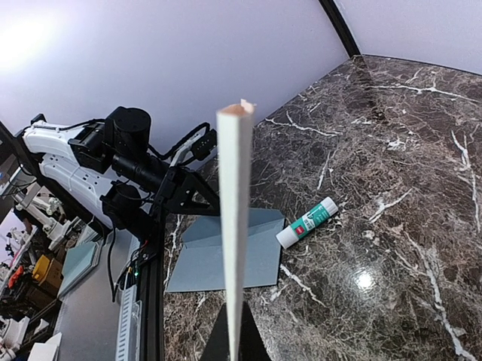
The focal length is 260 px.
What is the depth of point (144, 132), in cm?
35.8
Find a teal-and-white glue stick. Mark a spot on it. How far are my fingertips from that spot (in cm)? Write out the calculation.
Where the fingertips would meet: at (234, 312), depth ≈ 9.4 cm
Teal-and-white glue stick: at (325, 208), depth ≈ 32.4 cm
Forward = object depth − fingertip depth = 32.4 − 9.4 = 23.0 cm
Right of the fingertips ≈ 12.0 cm
Down from the fingertips ≈ -1.6 cm
Total distance = √(forward² + right² + down²) = √(23.0² + 12.0² + (-1.6)²) = 26.0 cm
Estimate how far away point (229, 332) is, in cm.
7.0
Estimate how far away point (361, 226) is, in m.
0.288
